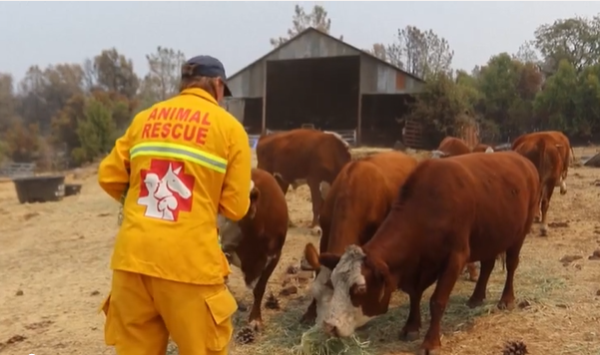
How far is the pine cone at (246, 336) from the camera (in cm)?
638.3
